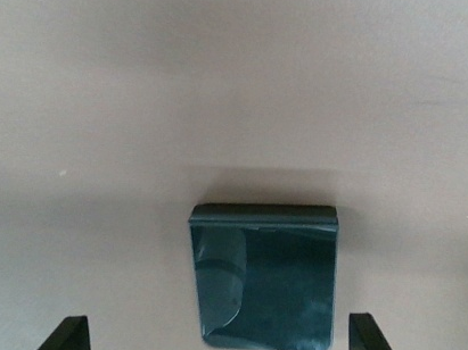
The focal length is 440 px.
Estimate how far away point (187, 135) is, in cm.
21.3
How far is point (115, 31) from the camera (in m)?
0.197
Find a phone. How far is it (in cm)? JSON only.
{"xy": [264, 280], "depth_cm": 22.4}
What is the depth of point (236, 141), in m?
0.211
